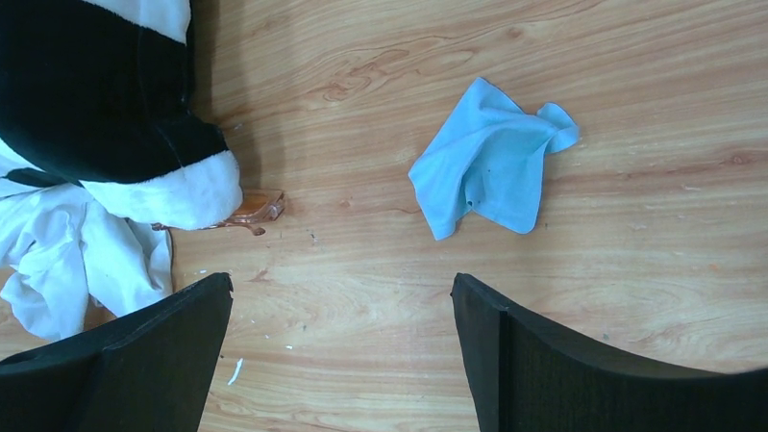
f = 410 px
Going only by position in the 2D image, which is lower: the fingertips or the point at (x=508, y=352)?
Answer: In the 2D image, the point at (x=508, y=352) appears lower than the fingertips.
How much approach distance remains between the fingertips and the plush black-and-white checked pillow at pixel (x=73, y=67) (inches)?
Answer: That'd be 8.0 in.
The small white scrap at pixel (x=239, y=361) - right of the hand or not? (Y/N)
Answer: N
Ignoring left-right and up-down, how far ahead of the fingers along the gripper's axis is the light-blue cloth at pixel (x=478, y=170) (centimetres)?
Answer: Around 14.0 cm forward.
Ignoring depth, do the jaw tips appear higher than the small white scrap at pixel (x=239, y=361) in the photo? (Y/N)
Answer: Y.
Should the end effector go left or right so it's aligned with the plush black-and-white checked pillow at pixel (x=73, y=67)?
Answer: Confirmed: left.
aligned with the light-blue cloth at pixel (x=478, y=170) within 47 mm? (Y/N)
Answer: N
